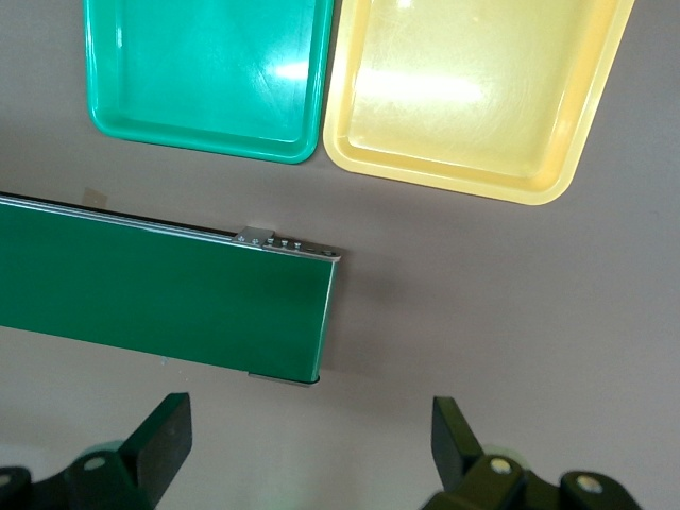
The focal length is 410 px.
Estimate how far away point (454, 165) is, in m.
0.454
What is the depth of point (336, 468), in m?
0.595
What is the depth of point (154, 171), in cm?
48.3
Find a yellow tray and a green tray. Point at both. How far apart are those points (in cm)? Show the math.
Yellow tray: pixel (478, 96), depth ~ 43.2 cm
Green tray: pixel (207, 75), depth ~ 44.6 cm
Offset across the image ~ 29.2 cm
Depth offset = 44.6 - 43.2 = 1.4 cm
Distance = sqrt(offset across the image**2 + depth offset**2) = sqrt(29.2**2 + 1.4**2) = 29.2 cm
